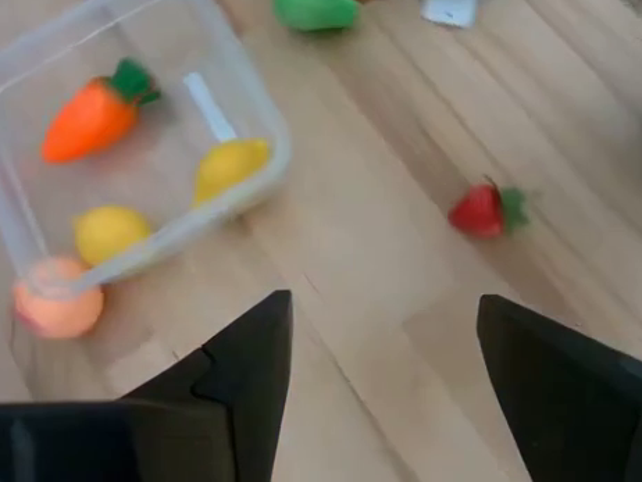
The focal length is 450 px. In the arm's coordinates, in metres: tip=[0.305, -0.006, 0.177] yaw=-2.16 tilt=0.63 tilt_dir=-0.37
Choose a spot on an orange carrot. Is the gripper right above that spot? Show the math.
Orange carrot: at (92, 114)
Going straight down, the gripper lands at: (399, 337)
Offset right in the image ≈ -0.197 m
Offset up in the image ≈ 0.142 m
Image right, in the arm's axes = (cos(yaw), sin(yaw)) = (cos(-2.16), sin(-2.16)) = (-0.556, -0.831)
Image up, in the arm's axes = (-sin(yaw), cos(yaw)) = (0.831, -0.556)
Move = offset right * image right + offset up * image up = -0.197 * (-0.556, -0.831) + 0.142 * (0.831, -0.556) = (0.228, 0.085) m
Goal = tip + move = (0.305, -0.006) + (0.228, 0.085) = (0.533, 0.079) m
Length of the move = sqrt(0.228^2 + 0.085^2) = 0.243 m
Lined up (within 0.02 m)? 0.243 >= 0.02, so no
